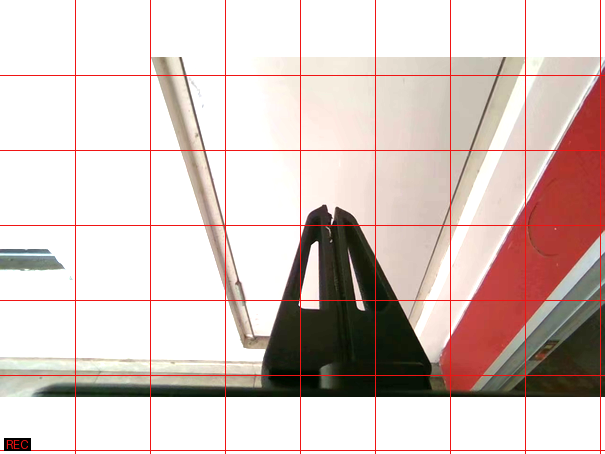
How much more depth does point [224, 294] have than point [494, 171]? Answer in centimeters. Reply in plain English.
Estimated 27.3cm.

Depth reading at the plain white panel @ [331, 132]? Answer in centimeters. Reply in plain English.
Around 55.7cm.

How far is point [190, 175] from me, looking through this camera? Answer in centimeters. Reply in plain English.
59.8cm from the camera.

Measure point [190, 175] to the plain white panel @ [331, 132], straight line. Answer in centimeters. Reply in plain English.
Close to 28.2cm.

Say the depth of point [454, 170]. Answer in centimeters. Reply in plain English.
I'd say 60.3cm.

